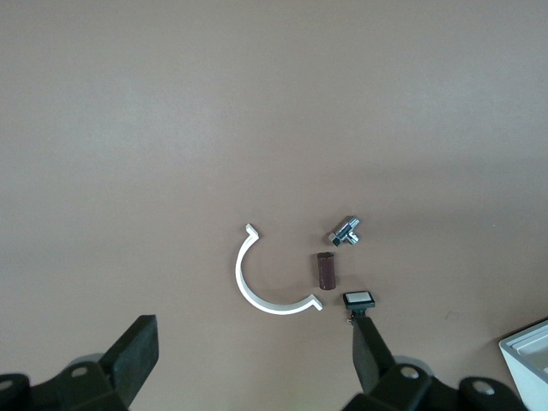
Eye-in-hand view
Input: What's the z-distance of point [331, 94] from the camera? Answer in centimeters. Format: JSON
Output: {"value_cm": 54.6}
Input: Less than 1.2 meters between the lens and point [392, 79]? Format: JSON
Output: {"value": true}
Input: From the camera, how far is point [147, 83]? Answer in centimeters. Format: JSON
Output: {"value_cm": 54.2}
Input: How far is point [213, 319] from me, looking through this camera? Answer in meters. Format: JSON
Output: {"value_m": 0.617}
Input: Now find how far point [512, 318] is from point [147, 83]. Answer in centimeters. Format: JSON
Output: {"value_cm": 78.1}
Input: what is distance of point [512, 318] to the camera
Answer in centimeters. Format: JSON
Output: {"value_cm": 61.9}
